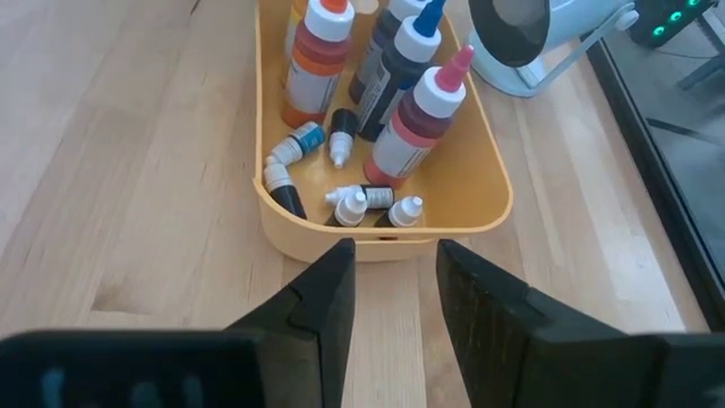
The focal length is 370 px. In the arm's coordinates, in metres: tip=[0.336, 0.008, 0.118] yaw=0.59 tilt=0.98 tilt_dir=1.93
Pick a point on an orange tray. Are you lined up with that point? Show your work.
Orange tray: at (459, 180)
Where the gripper would land if it went straight down: (309, 354)
Offset right in the image ~ 0.086 m
Offset up in the image ~ 0.109 m
Image right, in the arm's axes = (cos(yaw), sin(yaw)) = (cos(0.59), sin(0.59)) = (0.831, 0.556)
Image up, in the arm's axes = (-sin(yaw), cos(yaw)) = (-0.556, 0.831)
Move = offset right * image right + offset up * image up = 0.086 * (0.831, 0.556) + 0.109 * (-0.556, 0.831) = (0.011, 0.138) m
Target = tip + move = (0.336, 0.008) + (0.011, 0.138) = (0.347, 0.146) m
Distance to move = sqrt(0.011**2 + 0.138**2) = 0.138 m
Lined up (within 0.02 m)? 0.138 >= 0.02, so no
